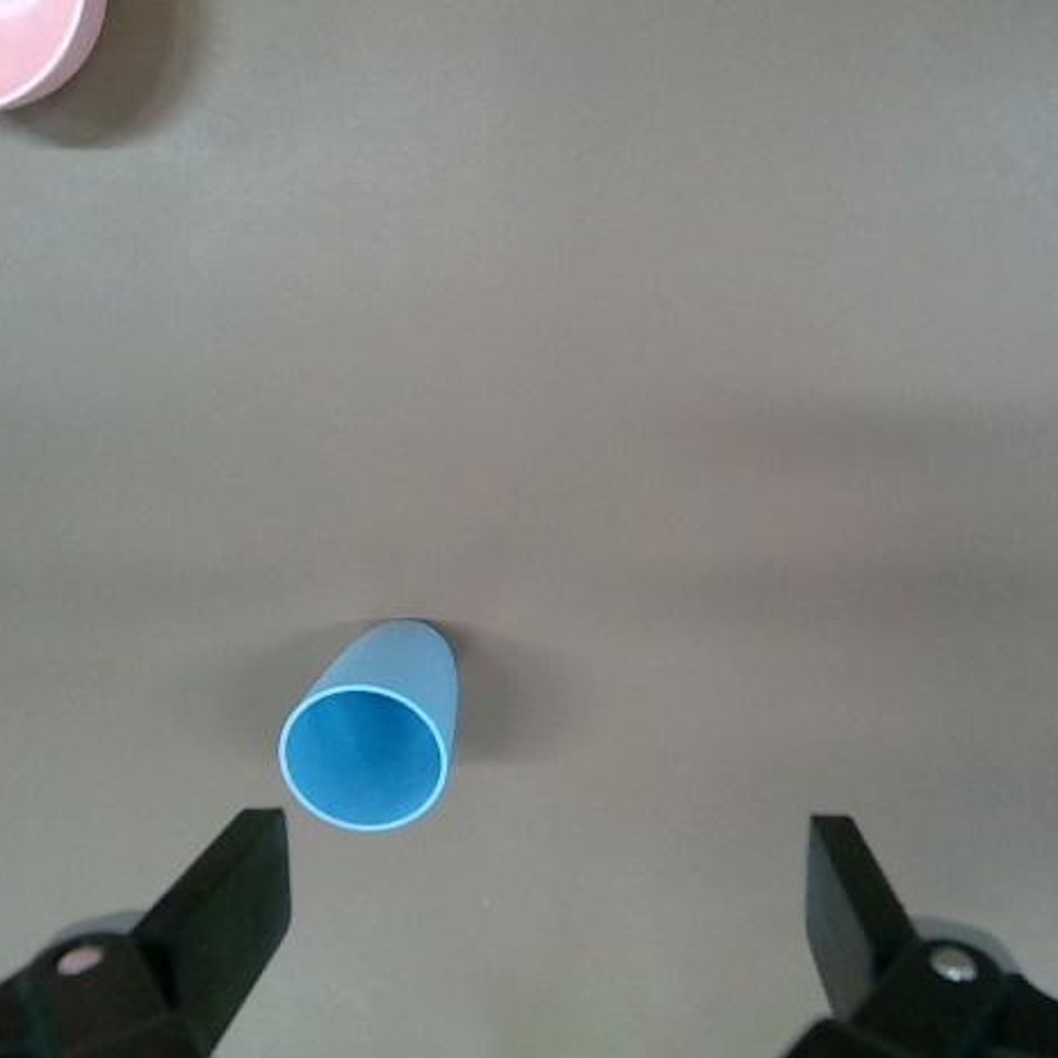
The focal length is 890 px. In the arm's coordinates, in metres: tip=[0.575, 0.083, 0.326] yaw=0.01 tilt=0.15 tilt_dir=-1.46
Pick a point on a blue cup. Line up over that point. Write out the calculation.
Blue cup: at (368, 737)
Where the gripper would land: (578, 468)
Offset right in the image ≈ -0.116 m
Offset up in the image ≈ -0.141 m
Image right, in the arm's axes = (cos(yaw), sin(yaw)) = (cos(0.01), sin(0.01)) = (1.000, 0.010)
Image up, in the arm's axes = (-sin(yaw), cos(yaw)) = (-0.010, 1.000)
Move = offset right × image right + offset up × image up = -0.116 × (1.000, 0.010) + (-0.141) × (-0.010, 1.000) = (-0.115, -0.142) m
Goal = tip + move = (0.575, 0.083) + (-0.115, -0.142) = (0.460, -0.059) m
Length of the move = √((-0.115)² + (-0.142)²) = 0.183 m
Lined up before moving (within 0.02 m)? 0.183 ≥ 0.02, so no
